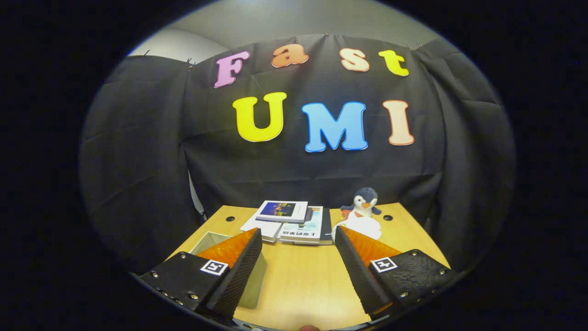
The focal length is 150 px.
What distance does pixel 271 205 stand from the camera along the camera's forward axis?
2.378 feet

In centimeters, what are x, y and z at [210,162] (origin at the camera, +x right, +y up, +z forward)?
(-60.2, 7.4, 91.3)

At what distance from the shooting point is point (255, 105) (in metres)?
0.784

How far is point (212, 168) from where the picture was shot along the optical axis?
927mm

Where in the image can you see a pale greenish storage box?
(216,242)

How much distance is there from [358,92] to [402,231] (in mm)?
846

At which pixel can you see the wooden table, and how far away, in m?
[303, 280], 0.371 m

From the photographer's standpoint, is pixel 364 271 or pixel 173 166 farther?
pixel 173 166

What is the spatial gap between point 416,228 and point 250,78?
132.1 centimetres

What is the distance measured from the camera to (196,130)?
0.847 metres

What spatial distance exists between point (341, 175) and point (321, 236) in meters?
0.430

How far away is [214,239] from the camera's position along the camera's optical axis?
0.402 m

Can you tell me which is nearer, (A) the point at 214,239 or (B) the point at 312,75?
(A) the point at 214,239

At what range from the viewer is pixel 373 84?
64.5cm

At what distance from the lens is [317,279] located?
0.370 m

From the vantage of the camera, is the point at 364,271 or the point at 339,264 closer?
the point at 364,271

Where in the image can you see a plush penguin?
(363,208)

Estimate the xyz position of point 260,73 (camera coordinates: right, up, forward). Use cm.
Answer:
(-22.8, 68.2, 71.5)

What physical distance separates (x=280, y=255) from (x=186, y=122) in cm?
114.1

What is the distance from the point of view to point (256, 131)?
0.829 meters
